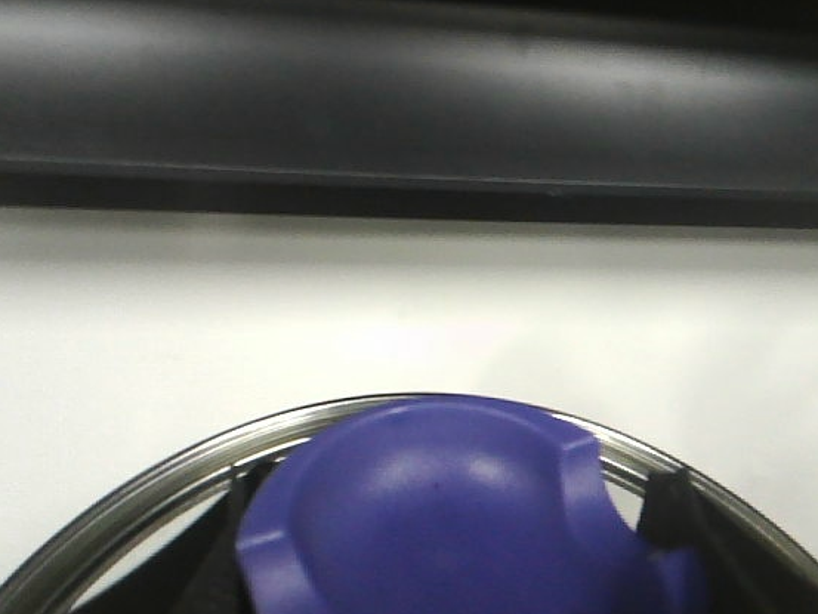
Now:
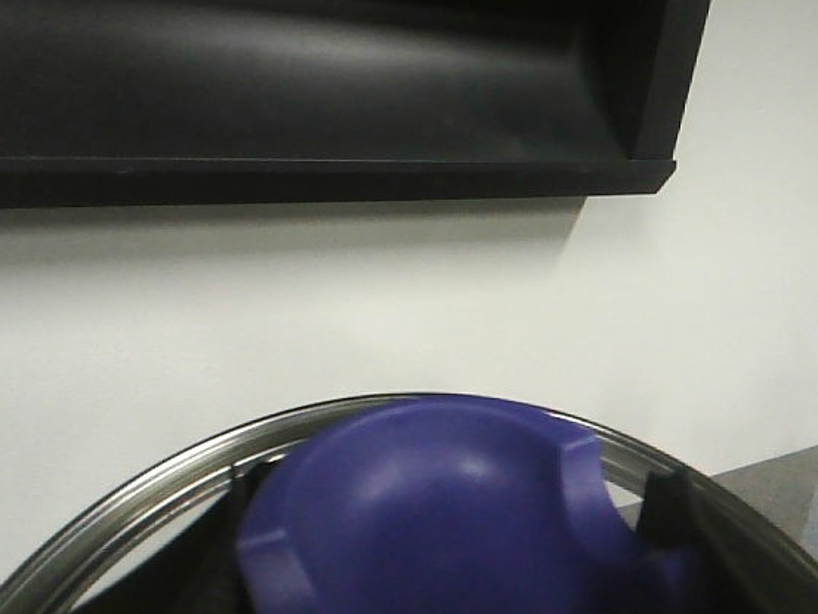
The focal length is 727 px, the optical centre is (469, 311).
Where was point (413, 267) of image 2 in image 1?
[761, 293]
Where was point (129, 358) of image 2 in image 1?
[502, 354]
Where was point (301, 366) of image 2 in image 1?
[640, 378]
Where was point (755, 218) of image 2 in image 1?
out of view
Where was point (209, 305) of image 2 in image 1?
[572, 313]
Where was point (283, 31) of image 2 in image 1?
[692, 66]
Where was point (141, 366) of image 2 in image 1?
[510, 361]
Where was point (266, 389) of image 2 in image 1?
[607, 397]
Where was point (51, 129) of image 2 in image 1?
[502, 155]
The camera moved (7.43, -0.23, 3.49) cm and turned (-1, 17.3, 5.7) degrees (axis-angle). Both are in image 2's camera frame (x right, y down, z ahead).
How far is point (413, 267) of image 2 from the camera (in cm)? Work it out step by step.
In image 1: (761, 293)
Lens distortion: small
Corrected for the turn = (761, 293) rotated by (1, -17.3, -5.7) degrees = (524, 265)
Disparity in x = 524 - 413 = 111 px
Pixels from centre = 524 - 469 = 55 px
Depth = (focal length * move right - pixels from centre * move ahead) / disparity = (727 * 7.43 - 55 * 3.49) / 111 = (5401.61 - 191.95) / 111 = 5209.66 / 111 = 46.9 cm
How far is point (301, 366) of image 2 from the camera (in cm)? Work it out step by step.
In image 1: (640, 378)
Lens distortion: small
Corrected for the turn = (640, 378) rotated by (1, -17.3, -5.7) degrees = (423, 358)
Disparity in x = 423 - 301 = 122 px
Pixels from centre = 423 - 469 = -46 px
Depth = (focal length * move right - pixels from centre * move ahead) / disparity = (727 * 7.43 - (-46) * 3.49) / 122 = (5401.61 - (-160.54)) / 122 = 5562.15 / 122 = 45.6 cm
